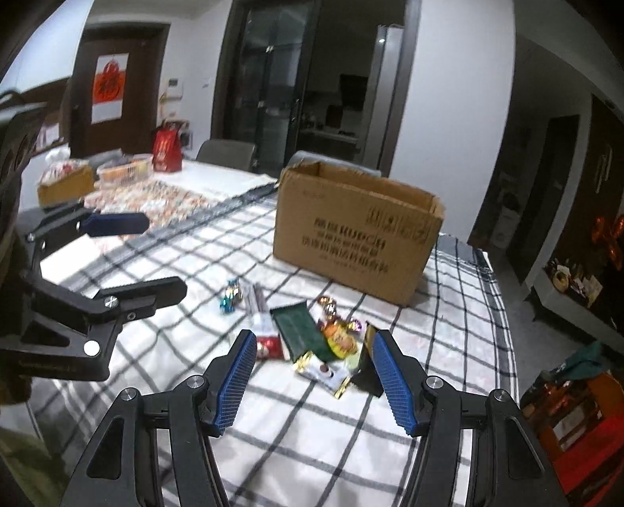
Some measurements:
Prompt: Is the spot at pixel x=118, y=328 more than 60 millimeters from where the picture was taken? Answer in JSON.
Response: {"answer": true}

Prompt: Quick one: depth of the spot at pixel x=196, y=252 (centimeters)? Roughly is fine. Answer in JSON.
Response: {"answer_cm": 40}

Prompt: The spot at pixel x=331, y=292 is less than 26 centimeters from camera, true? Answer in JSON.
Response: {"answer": false}

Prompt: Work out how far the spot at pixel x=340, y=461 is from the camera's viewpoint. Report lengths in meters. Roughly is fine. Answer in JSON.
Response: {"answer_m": 0.15}

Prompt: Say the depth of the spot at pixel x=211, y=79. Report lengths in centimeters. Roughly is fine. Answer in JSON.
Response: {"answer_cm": 162}

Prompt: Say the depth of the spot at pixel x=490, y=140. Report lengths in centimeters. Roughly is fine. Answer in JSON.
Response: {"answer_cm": 98}

